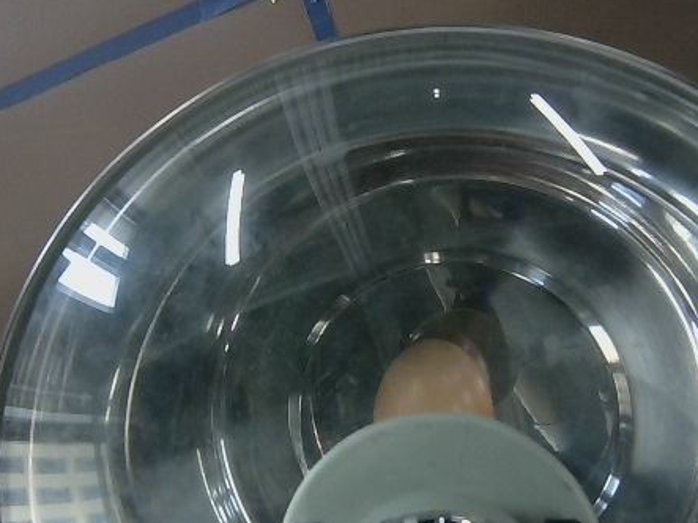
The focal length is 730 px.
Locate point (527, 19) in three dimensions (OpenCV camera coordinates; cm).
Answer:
(7.5, -10.2, 30.7)

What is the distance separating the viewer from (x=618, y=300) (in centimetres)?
25.5

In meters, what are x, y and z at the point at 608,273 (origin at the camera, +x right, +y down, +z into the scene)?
(0.091, 0.004, 0.251)

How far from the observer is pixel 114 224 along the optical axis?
0.664ft

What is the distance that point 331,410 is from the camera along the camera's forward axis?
281 millimetres

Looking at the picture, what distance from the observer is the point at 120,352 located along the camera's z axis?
218 mm

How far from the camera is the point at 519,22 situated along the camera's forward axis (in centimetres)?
30.8

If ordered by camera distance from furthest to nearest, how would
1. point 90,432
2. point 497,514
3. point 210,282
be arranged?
point 210,282 > point 90,432 > point 497,514

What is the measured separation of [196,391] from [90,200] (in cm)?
8.1

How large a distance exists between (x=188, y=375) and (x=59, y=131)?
16.7cm

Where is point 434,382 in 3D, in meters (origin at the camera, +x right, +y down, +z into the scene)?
(0.030, 0.042, 0.253)

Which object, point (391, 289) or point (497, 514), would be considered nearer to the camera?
point (497, 514)

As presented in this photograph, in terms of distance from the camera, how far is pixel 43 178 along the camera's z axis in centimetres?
35.2

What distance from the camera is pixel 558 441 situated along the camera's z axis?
272mm

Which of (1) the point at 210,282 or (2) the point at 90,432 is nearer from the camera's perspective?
(2) the point at 90,432

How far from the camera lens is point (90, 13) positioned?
0.343 meters

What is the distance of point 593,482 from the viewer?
10.51 inches

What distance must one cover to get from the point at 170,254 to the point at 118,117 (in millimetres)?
151

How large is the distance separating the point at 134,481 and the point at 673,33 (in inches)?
10.49

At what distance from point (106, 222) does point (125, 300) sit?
26mm

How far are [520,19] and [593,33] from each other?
31 mm

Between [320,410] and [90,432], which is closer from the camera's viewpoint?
[90,432]

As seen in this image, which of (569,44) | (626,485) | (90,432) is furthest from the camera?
(626,485)
